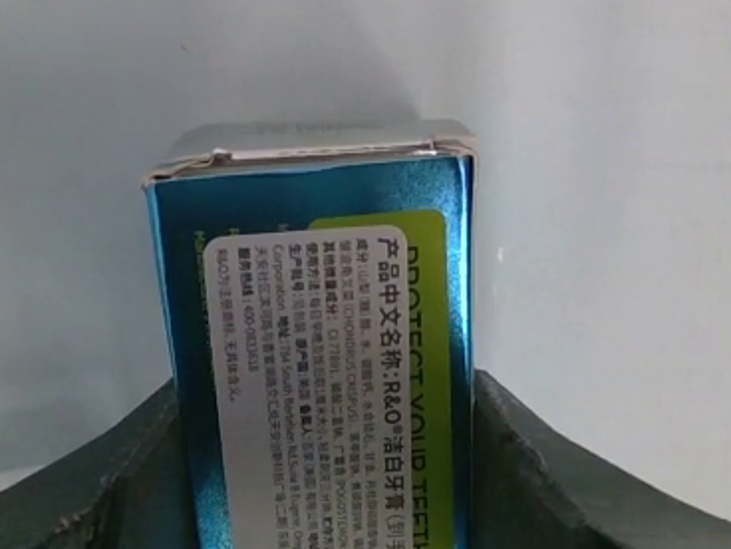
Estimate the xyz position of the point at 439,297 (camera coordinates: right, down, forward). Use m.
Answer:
(0.011, 0.003, 0.117)

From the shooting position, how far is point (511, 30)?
0.497 feet

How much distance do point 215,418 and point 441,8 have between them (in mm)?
87

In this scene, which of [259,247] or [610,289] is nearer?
[259,247]

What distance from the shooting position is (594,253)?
167 millimetres

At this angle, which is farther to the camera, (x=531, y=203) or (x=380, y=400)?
(x=531, y=203)

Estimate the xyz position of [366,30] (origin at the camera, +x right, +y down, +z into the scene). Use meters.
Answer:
(0.000, -0.046, 0.147)

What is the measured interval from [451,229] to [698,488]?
11.7cm

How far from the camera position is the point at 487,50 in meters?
0.151

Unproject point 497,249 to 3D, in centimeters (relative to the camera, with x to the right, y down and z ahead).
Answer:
(2.7, -0.5, 16.3)

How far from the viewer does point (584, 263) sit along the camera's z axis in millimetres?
167

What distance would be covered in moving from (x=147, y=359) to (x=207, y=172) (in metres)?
0.061

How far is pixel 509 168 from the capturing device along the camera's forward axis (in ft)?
0.520

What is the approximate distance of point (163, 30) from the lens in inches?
5.53

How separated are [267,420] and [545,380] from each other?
0.253 ft

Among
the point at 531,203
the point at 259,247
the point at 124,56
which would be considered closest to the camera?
the point at 259,247

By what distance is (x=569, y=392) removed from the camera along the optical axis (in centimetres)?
17.5

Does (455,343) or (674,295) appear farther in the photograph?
(674,295)

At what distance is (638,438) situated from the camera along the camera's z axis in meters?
0.182

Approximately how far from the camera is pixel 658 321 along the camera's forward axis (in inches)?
6.85

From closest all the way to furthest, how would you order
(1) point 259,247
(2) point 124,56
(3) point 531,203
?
(1) point 259,247 < (2) point 124,56 < (3) point 531,203

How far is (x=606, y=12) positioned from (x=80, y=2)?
0.325 feet

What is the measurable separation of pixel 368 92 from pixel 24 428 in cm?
9.7
